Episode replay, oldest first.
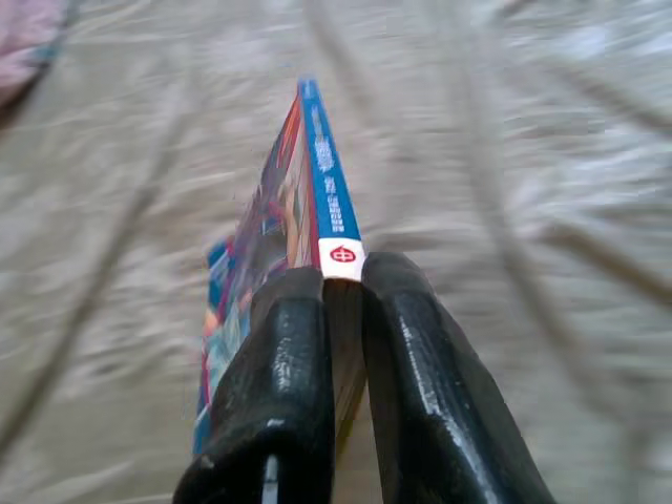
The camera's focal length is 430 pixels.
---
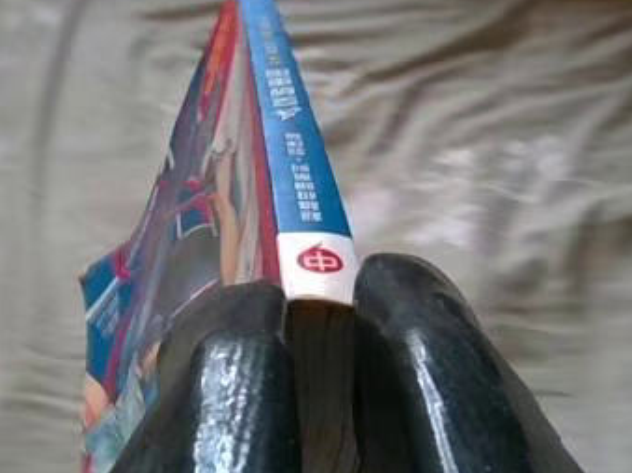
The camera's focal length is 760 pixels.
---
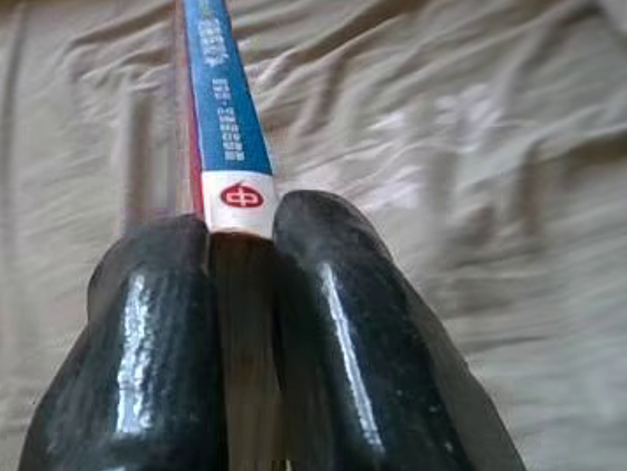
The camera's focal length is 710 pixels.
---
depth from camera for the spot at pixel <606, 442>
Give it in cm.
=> 36
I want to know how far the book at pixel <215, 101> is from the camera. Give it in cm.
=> 12
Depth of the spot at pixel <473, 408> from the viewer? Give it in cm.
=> 7
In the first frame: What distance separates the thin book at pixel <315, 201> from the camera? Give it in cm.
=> 12
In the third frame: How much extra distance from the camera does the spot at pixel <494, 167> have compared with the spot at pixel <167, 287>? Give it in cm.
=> 42
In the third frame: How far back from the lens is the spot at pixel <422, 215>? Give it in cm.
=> 48
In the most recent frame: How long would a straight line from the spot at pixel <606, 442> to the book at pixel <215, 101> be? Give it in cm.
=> 32
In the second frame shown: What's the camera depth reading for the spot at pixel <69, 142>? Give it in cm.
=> 66
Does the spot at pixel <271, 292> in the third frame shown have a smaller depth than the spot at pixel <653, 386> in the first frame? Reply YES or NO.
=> YES
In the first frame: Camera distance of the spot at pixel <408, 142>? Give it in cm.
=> 40
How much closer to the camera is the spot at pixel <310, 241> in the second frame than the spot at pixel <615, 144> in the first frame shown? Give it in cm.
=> 27
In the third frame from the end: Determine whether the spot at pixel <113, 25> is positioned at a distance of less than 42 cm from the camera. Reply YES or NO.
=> NO
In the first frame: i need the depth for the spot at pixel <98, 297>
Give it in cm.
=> 36
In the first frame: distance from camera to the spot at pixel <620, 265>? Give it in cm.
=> 31
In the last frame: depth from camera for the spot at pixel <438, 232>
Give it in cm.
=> 46
